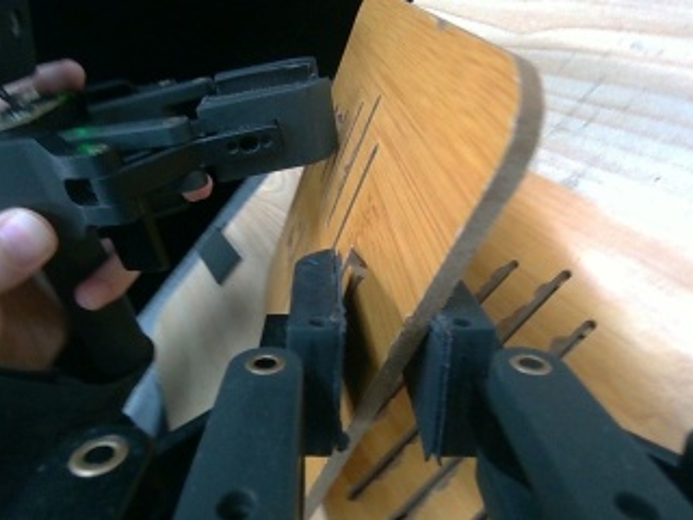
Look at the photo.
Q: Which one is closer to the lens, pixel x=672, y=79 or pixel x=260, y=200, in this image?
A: Looks like pixel x=672, y=79.
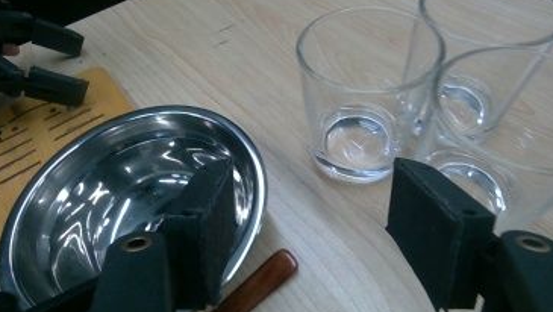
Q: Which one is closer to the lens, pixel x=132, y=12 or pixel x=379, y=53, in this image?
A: Looks like pixel x=379, y=53.
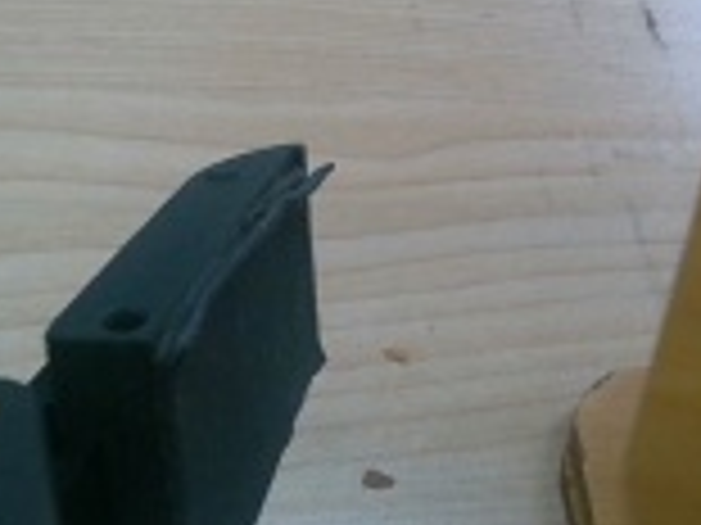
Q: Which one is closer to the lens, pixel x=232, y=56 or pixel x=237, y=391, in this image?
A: Looks like pixel x=237, y=391.
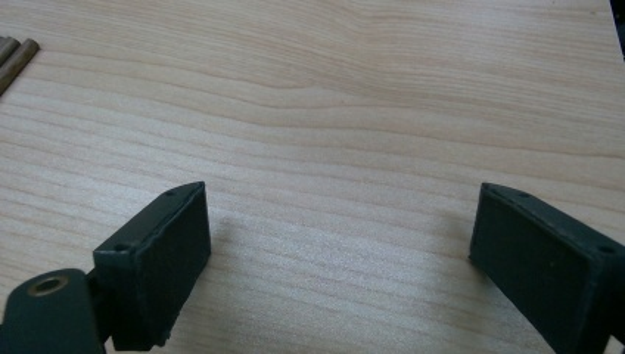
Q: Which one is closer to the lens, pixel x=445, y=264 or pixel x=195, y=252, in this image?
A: Looks like pixel x=195, y=252.
